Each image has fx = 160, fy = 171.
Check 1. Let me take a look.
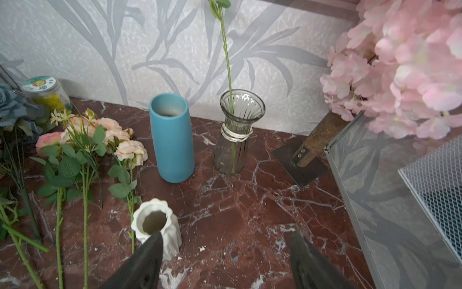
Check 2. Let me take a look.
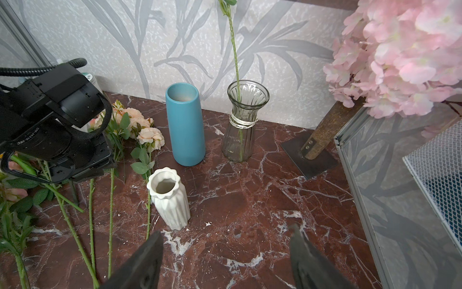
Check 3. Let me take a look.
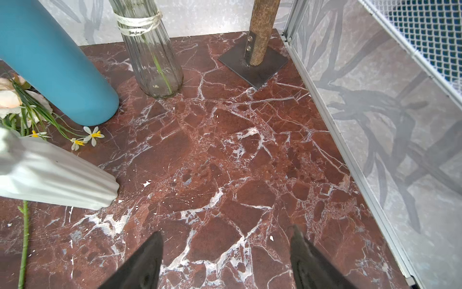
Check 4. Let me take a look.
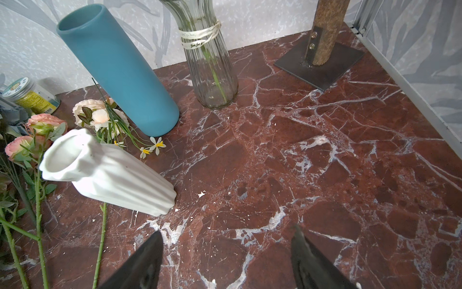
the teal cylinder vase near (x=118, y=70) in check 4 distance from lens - 25.0 cm.
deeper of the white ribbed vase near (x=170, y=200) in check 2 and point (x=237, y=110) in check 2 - Point (x=237, y=110) in check 2.
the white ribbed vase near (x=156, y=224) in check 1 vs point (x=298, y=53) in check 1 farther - Point (x=298, y=53) in check 1.
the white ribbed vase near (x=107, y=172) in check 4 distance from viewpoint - 17.2 cm.
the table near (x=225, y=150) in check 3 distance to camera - 34.4 cm.
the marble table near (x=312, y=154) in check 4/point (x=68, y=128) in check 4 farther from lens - Point (x=68, y=128) in check 4.
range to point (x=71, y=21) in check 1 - 43.7 cm.
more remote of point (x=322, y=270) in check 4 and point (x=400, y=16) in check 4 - Point (x=400, y=16) in check 4.
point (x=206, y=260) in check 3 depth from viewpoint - 26.5 cm.
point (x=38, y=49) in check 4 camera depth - 47.6 cm.
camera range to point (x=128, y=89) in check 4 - 27.5 cm.
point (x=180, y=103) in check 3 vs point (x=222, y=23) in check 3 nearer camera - Point (x=180, y=103) in check 3.
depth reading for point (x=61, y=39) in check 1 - 47.0 cm.
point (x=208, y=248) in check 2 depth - 37.5 cm.
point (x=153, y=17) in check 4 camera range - 43.7 cm.
